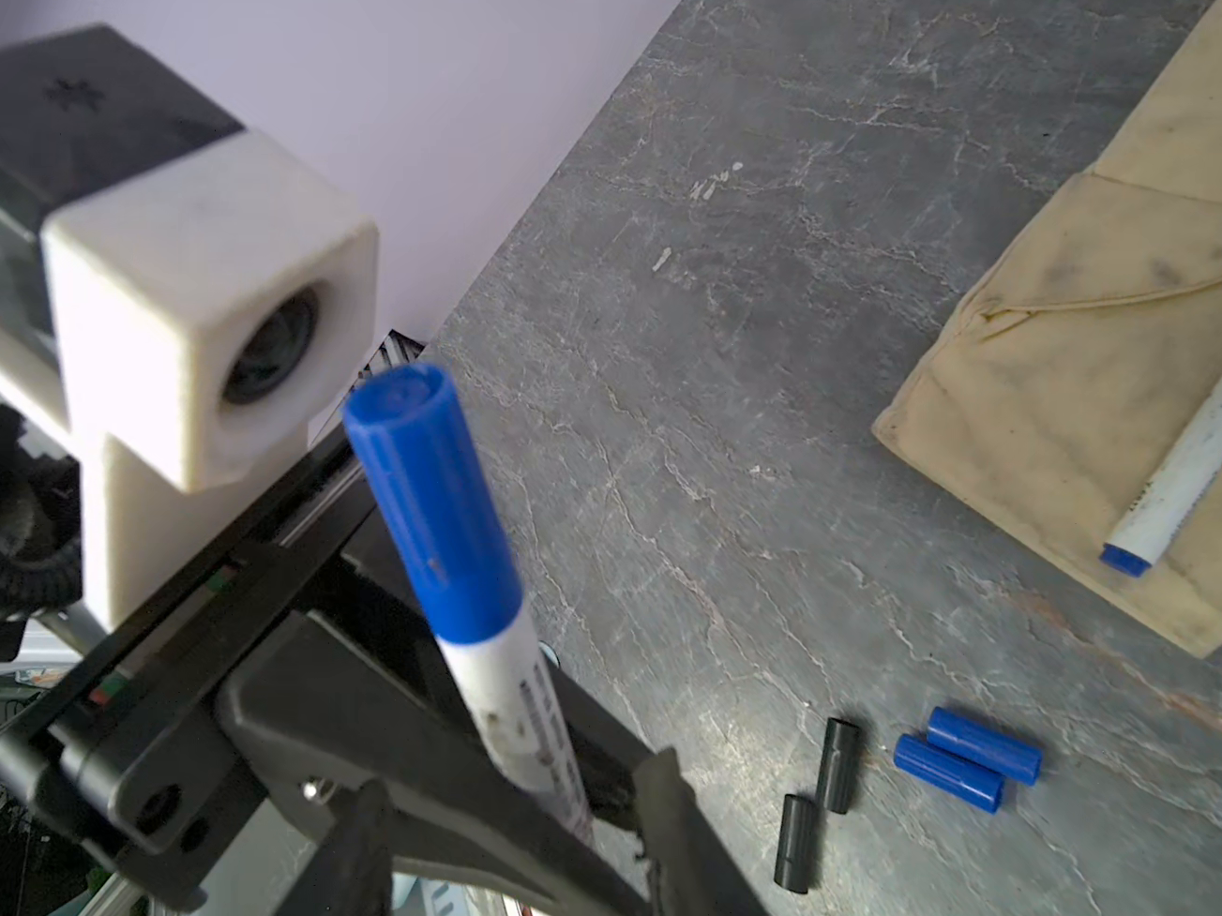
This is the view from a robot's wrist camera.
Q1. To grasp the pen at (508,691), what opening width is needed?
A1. 0.014 m

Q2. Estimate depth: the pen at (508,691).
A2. 0.097 m

